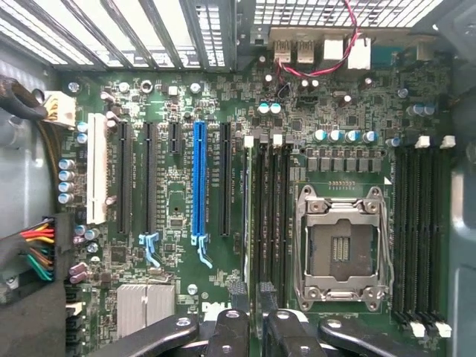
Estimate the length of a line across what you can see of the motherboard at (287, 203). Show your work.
Actual span ≈ 31.4 cm
Edges: (62, 203), (448, 204)
Apparent span = √((448 − 62)² + (204 − 203)²) = 386 px
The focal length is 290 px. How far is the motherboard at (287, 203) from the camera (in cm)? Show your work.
Depth = focal length × actual span / apparent span = 290 × 31.4 / 386 = 23.6 cm
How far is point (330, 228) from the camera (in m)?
0.24
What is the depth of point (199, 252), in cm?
22.4
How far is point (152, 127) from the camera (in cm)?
22.9
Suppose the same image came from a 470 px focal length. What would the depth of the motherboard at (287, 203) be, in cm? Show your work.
Depth = focal length × actual span / apparent span = 470 × 31.4 / 386 = 38.2 cm
